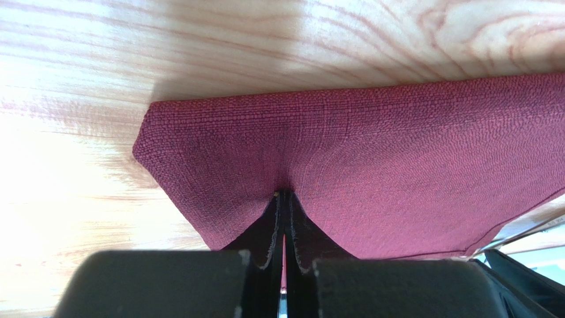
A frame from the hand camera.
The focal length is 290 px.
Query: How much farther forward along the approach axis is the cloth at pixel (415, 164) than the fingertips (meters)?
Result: 0.007
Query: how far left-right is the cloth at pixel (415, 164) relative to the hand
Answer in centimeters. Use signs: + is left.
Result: -6.3
